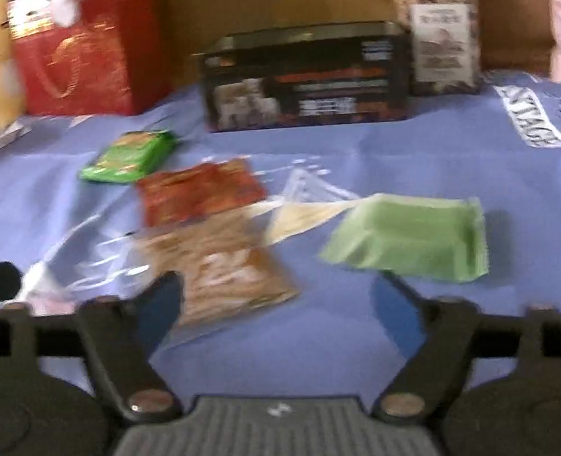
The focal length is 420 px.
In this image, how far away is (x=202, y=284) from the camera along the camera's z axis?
0.728 feet

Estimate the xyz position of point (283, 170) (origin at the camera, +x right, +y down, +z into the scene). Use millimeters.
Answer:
(3, -45, 327)

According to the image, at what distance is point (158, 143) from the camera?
36.7 centimetres

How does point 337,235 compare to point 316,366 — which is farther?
point 337,235

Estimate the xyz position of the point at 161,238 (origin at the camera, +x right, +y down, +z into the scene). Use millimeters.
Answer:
(-74, 7, 260)

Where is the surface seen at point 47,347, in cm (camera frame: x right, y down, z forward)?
(-4.9, 2.6, 7.8)

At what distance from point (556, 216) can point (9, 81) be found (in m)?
0.704

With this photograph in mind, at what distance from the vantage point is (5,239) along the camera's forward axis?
0.988 ft

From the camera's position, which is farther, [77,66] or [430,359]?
[77,66]

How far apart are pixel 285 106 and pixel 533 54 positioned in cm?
34.2

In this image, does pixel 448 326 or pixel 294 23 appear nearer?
pixel 448 326

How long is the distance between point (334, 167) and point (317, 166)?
0.014m

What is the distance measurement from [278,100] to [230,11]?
0.235 meters

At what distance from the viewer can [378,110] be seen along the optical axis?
38.1 cm

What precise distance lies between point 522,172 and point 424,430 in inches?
10.68

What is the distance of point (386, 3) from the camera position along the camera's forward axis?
0.482m

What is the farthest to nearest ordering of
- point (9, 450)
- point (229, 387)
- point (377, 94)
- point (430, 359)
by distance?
point (377, 94) → point (229, 387) → point (430, 359) → point (9, 450)

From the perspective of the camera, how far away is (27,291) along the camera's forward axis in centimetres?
24.1

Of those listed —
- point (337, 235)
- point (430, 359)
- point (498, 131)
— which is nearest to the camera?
point (430, 359)

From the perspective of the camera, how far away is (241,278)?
0.731ft

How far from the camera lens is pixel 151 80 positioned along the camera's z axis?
0.541 metres

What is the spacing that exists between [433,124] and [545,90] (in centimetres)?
15.5

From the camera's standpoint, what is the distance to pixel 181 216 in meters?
0.288
